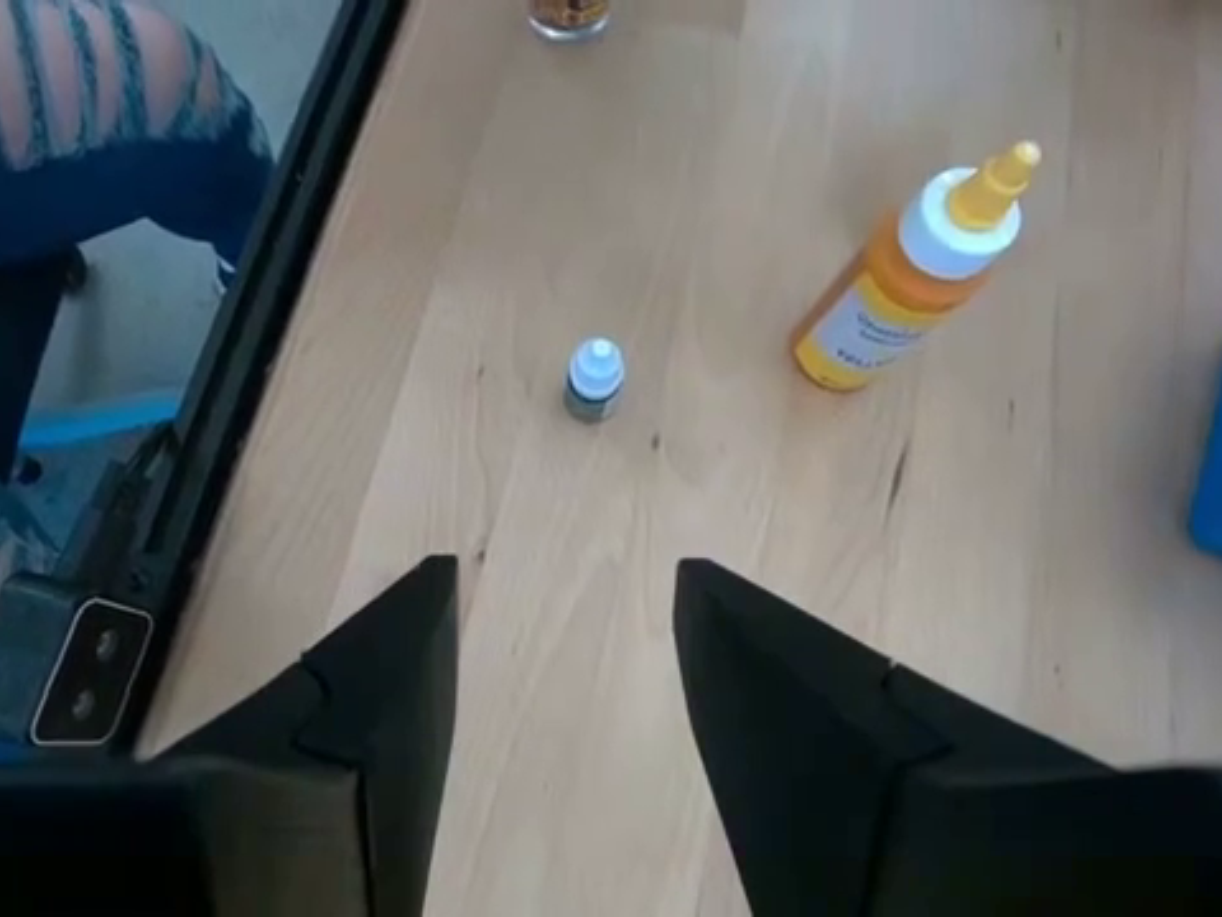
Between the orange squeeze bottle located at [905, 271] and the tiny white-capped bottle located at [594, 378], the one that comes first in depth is the orange squeeze bottle.
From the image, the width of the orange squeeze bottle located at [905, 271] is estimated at 3 centimeters.
